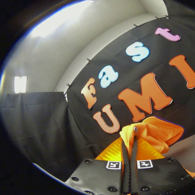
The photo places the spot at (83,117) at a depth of 116.2 centimetres.
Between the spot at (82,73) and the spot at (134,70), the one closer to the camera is the spot at (134,70).
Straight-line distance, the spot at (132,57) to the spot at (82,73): 81.9 centimetres.
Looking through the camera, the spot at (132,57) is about 74.2 centimetres away.
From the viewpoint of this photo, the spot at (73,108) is 129.1 centimetres away.
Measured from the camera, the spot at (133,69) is 72.1 centimetres away.
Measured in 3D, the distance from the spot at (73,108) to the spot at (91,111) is 35.4 centimetres.
